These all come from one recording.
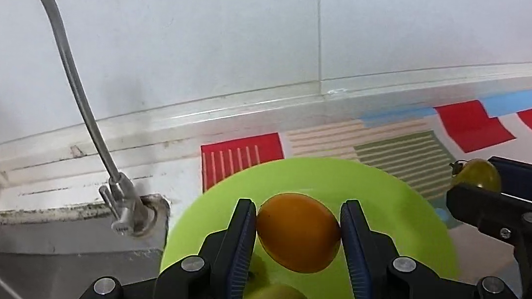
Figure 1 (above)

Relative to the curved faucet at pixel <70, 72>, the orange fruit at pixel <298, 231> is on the right in the image.
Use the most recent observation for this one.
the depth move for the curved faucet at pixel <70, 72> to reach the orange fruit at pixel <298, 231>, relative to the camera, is closer
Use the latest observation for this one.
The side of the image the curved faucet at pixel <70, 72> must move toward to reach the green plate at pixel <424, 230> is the right.
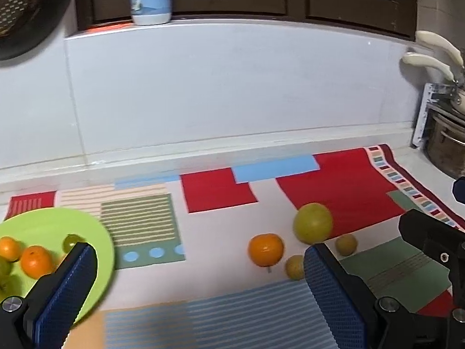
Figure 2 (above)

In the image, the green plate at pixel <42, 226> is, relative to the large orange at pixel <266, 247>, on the left.
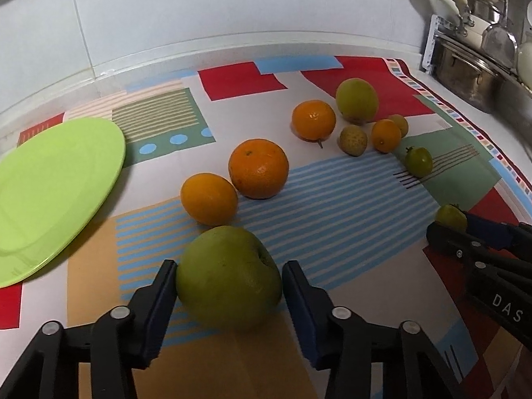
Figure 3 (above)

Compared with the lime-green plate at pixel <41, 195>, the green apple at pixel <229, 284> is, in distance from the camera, closer.
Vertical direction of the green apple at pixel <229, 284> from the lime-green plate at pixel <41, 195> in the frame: down
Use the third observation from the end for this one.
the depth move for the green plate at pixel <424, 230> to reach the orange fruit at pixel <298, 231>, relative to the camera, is closer
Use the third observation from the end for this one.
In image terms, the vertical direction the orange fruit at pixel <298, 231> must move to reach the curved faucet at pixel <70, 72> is up.
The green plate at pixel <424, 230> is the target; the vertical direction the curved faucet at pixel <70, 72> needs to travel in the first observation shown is down.
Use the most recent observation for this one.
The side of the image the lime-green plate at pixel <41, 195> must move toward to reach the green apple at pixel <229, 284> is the right.
